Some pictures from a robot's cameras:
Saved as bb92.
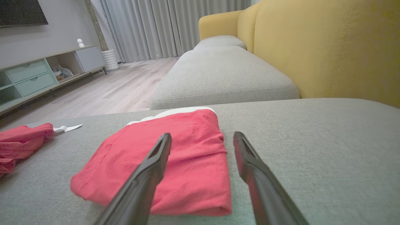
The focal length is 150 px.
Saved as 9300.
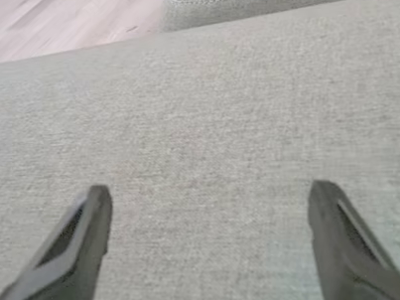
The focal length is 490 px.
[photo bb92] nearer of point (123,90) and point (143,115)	point (143,115)
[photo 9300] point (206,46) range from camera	0.26 m
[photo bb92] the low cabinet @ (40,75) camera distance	1.69 m
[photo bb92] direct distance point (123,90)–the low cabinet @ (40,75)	0.95 m
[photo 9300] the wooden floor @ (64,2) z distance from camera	1.82 m
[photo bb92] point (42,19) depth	1.89 m
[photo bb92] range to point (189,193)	0.15 m
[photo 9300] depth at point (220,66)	0.24 m
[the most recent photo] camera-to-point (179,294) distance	0.13 m
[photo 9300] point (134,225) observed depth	0.16 m
